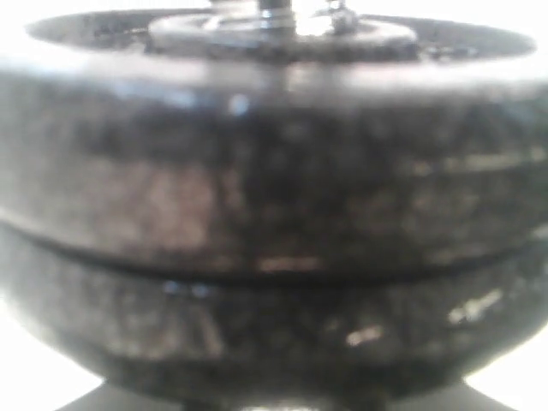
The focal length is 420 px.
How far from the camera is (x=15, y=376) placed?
202mm

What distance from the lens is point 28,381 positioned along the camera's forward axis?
7.96 inches

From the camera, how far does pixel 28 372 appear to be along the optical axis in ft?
0.66

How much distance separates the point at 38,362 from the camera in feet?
0.67

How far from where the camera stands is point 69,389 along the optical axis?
0.20m
